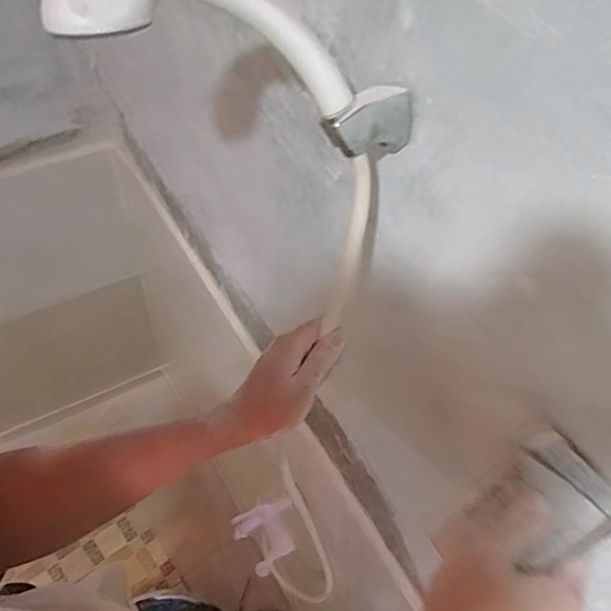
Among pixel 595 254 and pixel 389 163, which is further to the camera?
pixel 389 163

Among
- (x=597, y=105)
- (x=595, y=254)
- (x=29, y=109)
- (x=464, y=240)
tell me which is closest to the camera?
(x=597, y=105)

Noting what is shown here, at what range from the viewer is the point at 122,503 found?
439mm

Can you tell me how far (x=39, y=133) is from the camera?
1058 millimetres

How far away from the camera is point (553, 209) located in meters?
0.321

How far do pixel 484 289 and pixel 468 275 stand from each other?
0.055ft

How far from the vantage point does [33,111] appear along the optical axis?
3.335 feet

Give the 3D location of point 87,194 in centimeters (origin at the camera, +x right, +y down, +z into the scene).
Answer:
(-49.9, -25.1, 120.0)

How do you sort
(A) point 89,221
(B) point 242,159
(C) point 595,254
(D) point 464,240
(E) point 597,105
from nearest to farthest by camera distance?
(E) point 597,105 → (C) point 595,254 → (D) point 464,240 → (B) point 242,159 → (A) point 89,221

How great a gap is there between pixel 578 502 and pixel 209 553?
1524 millimetres

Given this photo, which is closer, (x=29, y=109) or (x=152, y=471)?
(x=152, y=471)

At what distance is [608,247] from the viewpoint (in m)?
0.299

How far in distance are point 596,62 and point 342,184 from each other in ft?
0.825

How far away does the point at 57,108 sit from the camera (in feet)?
3.380

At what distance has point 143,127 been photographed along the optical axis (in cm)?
95.4

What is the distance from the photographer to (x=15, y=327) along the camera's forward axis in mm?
1334

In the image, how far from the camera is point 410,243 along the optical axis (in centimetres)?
44.4

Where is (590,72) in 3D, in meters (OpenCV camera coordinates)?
(0.133, -0.109, 0.272)

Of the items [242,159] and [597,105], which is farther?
[242,159]

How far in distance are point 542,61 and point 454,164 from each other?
0.284 feet

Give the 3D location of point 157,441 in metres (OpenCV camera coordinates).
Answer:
(-0.128, 0.117, 0.445)

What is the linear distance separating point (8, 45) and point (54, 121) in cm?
15.8

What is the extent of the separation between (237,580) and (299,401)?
1.416 metres
